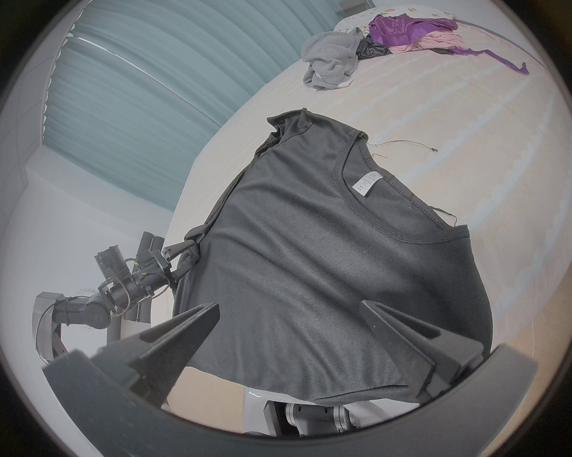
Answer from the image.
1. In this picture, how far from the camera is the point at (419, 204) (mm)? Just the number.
118
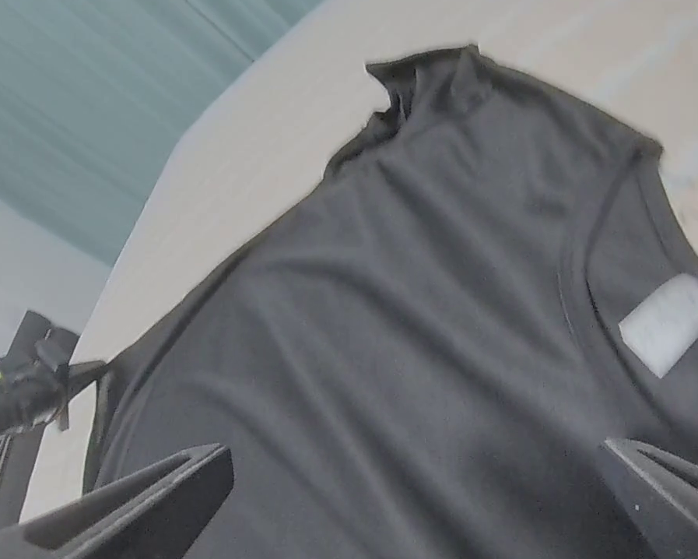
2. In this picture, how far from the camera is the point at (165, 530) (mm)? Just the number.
71
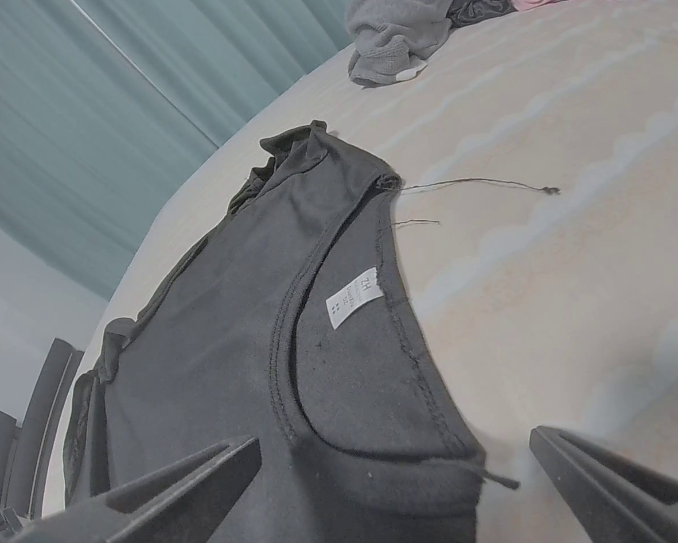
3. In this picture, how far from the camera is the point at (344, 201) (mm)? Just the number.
208
